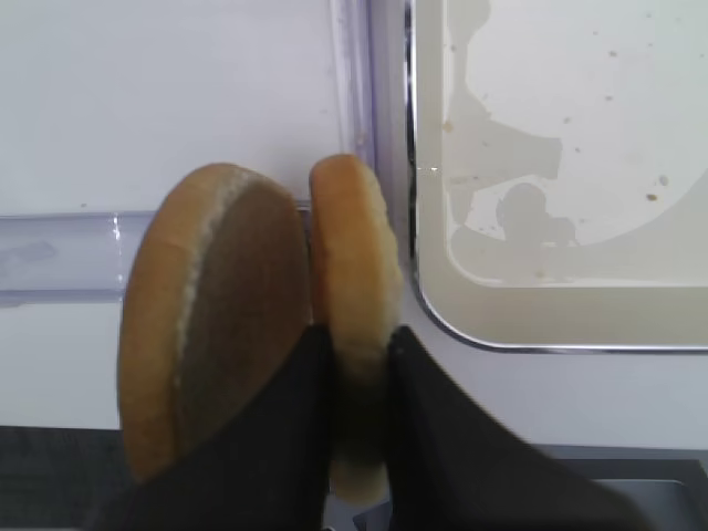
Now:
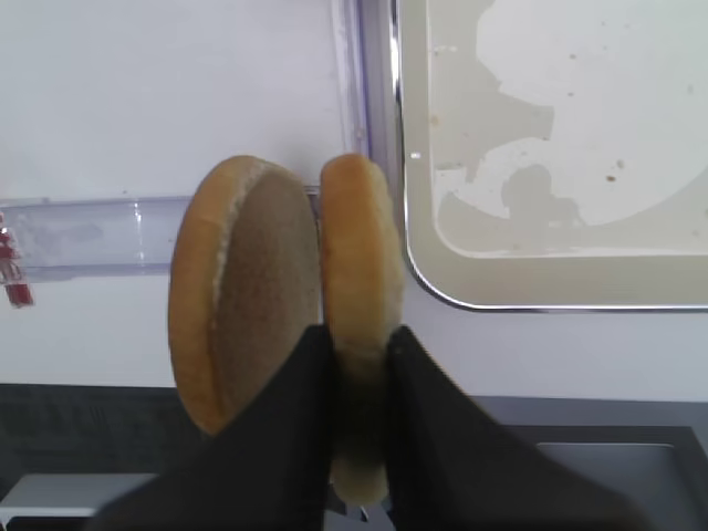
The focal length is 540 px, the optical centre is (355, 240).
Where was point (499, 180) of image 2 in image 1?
[521, 197]
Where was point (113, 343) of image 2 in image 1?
[69, 379]
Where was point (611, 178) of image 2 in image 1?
[651, 198]
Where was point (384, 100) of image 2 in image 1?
[390, 102]
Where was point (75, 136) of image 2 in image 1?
[26, 139]
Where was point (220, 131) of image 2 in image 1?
[197, 135]
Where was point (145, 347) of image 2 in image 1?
[106, 385]
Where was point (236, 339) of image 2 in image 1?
[208, 392]
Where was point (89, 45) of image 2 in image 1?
[43, 33]
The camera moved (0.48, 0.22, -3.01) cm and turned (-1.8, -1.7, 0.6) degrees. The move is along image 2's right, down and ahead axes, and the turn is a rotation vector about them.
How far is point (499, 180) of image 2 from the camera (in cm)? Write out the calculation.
Same point in image 1: (521, 197)
Lens distortion: small
With the camera's turn undone = (521, 197) rotated by (1.8, 1.7, -0.6) degrees = (539, 178)
Shift in x = 539 - 499 = 40 px
Pixels from centre = 539 - 355 = 184 px
Depth = (focal length * move right - pixels from centre * move ahead) / shift = (540 * 0.48 - 184 * (-3.01)) / 40 = (259.2 - (-553.84)) / 40 = 813.04 / 40 = 20.3 cm
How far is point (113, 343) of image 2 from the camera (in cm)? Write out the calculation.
Same point in image 1: (69, 379)
Lens distortion: small
With the camera's turn undone = (69, 379) rotated by (1.8, 1.7, -0.6) degrees = (93, 362)
Shift in x = 93 - 113 = -20 px
Pixels from centre = 93 - 355 = -262 px
Depth = (focal length * move right - pixels from centre * move ahead) / shift = (540 * 0.48 - (-262) * (-3.01)) / (-20) = (259.2 - 788.62) / (-20) = -529.42 / (-20) = 26.5 cm
